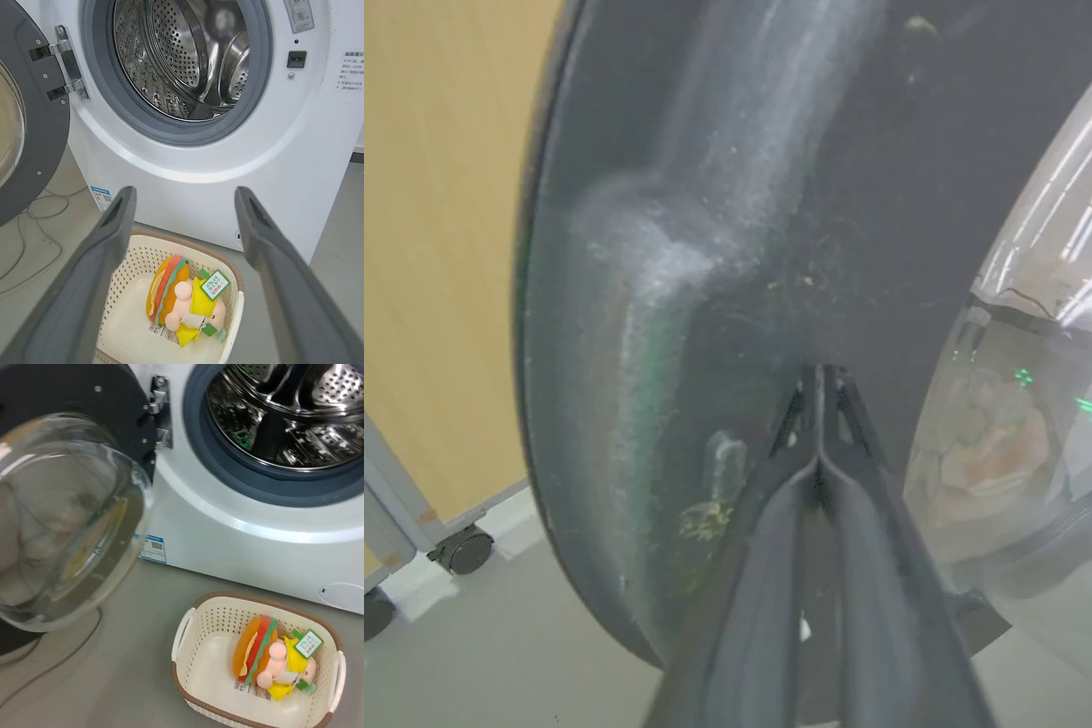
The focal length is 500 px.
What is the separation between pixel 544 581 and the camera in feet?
2.426

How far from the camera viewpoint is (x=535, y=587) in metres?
0.735

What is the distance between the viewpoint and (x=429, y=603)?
73.0 centimetres

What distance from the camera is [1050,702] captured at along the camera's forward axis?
0.469m

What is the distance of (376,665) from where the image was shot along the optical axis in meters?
0.683

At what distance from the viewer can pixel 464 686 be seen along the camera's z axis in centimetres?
64.3
